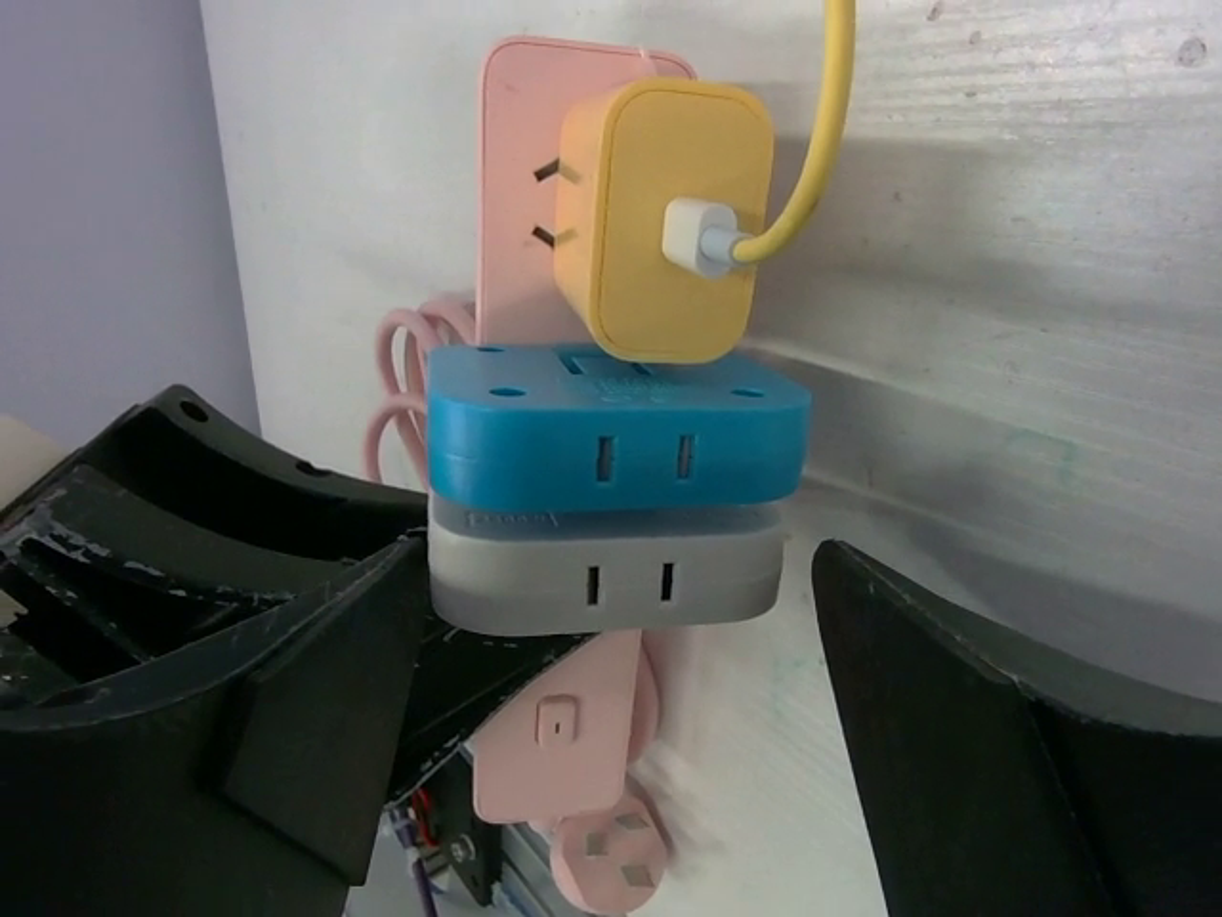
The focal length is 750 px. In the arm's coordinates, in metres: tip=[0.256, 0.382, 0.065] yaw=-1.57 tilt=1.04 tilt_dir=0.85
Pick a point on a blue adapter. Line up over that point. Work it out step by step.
Blue adapter: at (566, 428)
Going straight down, the gripper lands at: (794, 509)
Gap right in the image: about 0.015 m (measured in the arm's xy plane; from this camera angle, the point appears left of the landing spot)
Gap up in the image: about 0.032 m
Image right, in the arm's axes = (cos(yaw), sin(yaw)) = (cos(-1.57), sin(-1.57)) = (0.001, -1.000)
Image up, in the arm's axes = (-sin(yaw), cos(yaw)) = (1.000, 0.001)
Move = gap right * image right + gap up * image up = 0.015 * (0.001, -1.000) + 0.032 * (1.000, 0.001) = (0.032, -0.015) m
Goal = tip + move = (0.256, 0.382) + (0.032, -0.015) = (0.288, 0.367) m
Length of the move = sqrt(0.032^2 + (-0.015)^2) = 0.035 m
Already lined up (within 0.02 m)? 0.035 >= 0.02, so no
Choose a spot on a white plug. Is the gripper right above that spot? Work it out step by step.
White plug: at (701, 234)
Going straight down, the gripper lands at: (794, 509)
Gap right in the image: about 0.022 m (measured in the arm's xy plane; from this camera angle, the point appears left of the landing spot)
Gap up in the image: about 0.061 m
Image right, in the arm's axes = (cos(yaw), sin(yaw)) = (cos(-1.57), sin(-1.57)) = (0.001, -1.000)
Image up, in the arm's axes = (-sin(yaw), cos(yaw)) = (1.000, 0.001)
Move = gap right * image right + gap up * image up = 0.022 * (0.001, -1.000) + 0.061 * (1.000, 0.001) = (0.061, -0.022) m
Goal = tip + move = (0.256, 0.382) + (0.061, -0.022) = (0.317, 0.360) m
Length of the move = sqrt(0.061^2 + (-0.022)^2) = 0.065 m
Lined up (within 0.02 m)? 0.065 >= 0.02, so no
